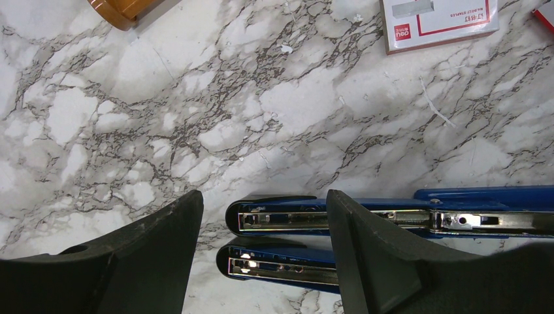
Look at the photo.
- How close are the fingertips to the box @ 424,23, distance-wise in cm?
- Roughly 15.6 cm.
